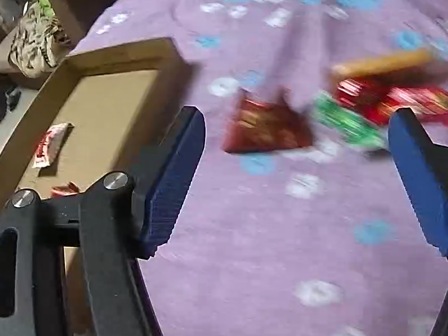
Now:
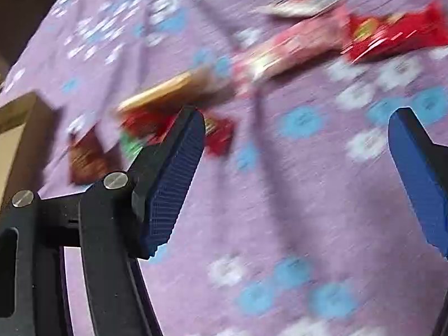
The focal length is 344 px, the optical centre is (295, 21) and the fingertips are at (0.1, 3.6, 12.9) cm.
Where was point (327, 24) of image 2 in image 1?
out of view
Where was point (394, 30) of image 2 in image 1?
out of view
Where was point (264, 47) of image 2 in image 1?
out of view
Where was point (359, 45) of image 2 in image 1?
out of view
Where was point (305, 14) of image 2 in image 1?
out of view
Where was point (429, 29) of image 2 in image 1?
out of view
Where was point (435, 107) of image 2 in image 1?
out of view
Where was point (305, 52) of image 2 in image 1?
out of view
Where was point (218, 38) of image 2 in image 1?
[427, 23]
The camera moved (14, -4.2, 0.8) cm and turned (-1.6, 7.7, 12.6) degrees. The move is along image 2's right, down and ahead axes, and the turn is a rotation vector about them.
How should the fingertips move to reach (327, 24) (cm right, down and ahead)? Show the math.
Same point in image 1: out of view, so can't triangulate
Estimated depth ≈ 23.8 cm
Right of the camera = (x - centre x) * depth / focal length = (327 - 295) * 23.8 / 344 = 2.2 cm
Down from the camera = (y - centre y) * depth / focal length = (24 - 21) * 23.8 / 344 = 0.2 cm
Offset = (right, down, depth) - fingertips = (2.2, 0.2, 23.8) - (0.1, 3.6, 12.9) = (2.1, -3.4, 10.9) cm
Between the fingers? no
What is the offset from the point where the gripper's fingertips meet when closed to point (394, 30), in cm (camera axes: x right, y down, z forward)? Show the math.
Same point in image 1: out of view, so can't triangulate
Estimated depth ≈ 21.0 cm
Right of the camera ≈ 6.2 cm
Down from the camera ≈ 0.5 cm
Offset = (right, down, depth) - fingertips = (6.2, 0.5, 21.0) - (0.1, 3.6, 12.9) = (6.1, -3.1, 8.1) cm
Between the fingers? no
